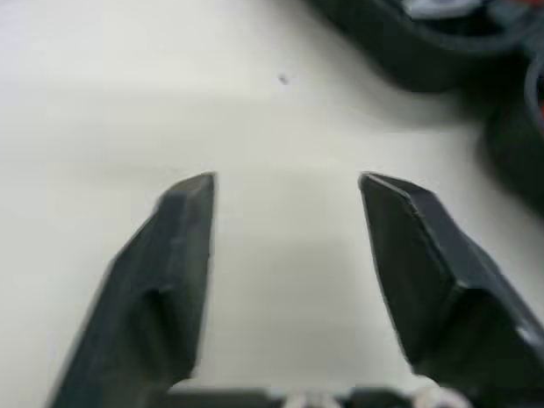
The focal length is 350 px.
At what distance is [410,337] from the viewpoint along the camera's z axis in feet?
0.23

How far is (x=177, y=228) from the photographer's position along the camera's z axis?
0.215 feet

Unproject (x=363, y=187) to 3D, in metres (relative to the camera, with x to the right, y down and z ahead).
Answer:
(0.025, -0.004, 0.094)

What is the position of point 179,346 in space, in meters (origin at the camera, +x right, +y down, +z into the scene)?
(-0.017, 0.026, 0.064)

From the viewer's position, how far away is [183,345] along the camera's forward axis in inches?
2.53

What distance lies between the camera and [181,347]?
0.213 feet

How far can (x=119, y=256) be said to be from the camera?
6.4 centimetres

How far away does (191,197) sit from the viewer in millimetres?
73

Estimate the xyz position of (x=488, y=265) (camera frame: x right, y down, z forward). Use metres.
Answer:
(0.037, 0.011, 0.060)

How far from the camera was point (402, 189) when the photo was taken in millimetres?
76

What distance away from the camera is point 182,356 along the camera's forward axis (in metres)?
0.07

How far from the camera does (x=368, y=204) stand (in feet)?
0.30
